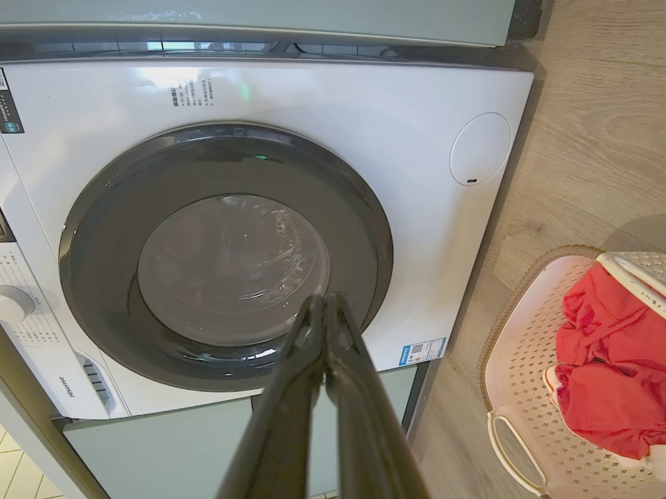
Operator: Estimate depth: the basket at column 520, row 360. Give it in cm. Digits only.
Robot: 51
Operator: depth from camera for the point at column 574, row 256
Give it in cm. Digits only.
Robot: 36
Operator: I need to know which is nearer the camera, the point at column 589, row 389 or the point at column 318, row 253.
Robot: point at column 589, row 389
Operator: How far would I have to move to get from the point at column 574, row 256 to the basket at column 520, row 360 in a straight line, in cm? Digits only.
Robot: 21
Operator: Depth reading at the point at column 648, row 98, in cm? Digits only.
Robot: 40
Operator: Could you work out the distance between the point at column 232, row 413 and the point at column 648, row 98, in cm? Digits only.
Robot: 86
